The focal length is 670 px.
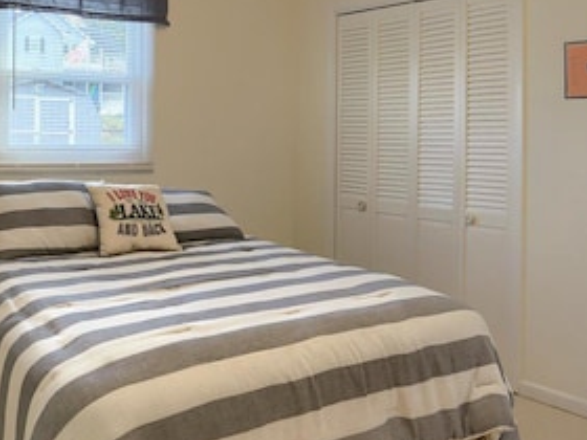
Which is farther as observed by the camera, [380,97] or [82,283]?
[380,97]

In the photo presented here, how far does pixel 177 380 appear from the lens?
1718 millimetres

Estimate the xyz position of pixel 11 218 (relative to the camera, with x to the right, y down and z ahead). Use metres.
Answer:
(-1.23, 0.00, 2.78)

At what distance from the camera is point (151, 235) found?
9.94 feet

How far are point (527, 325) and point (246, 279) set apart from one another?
1598 mm

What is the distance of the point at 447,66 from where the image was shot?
3669 millimetres

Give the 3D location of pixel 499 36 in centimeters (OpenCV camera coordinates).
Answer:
(101, -93, 346)

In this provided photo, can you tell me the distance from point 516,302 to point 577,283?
0.31 meters

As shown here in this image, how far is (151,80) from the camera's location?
377 centimetres

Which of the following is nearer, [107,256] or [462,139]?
[107,256]

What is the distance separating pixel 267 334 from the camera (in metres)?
1.98

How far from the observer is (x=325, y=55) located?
4272 millimetres

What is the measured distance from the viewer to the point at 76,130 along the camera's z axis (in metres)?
3.55

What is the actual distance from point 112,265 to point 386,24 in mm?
2200

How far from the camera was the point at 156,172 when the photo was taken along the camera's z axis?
3879mm

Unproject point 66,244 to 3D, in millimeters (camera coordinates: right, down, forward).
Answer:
(-1009, 110, 2871)

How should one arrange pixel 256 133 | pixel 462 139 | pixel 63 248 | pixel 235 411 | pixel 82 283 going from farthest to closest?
pixel 256 133, pixel 462 139, pixel 63 248, pixel 82 283, pixel 235 411

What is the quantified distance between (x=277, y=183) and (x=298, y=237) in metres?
0.40

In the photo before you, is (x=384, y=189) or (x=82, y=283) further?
(x=384, y=189)

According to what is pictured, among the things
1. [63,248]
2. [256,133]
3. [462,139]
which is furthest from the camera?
[256,133]

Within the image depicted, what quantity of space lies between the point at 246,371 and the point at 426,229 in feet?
7.36

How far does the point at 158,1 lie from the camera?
368 cm

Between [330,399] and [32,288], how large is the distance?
3.55ft
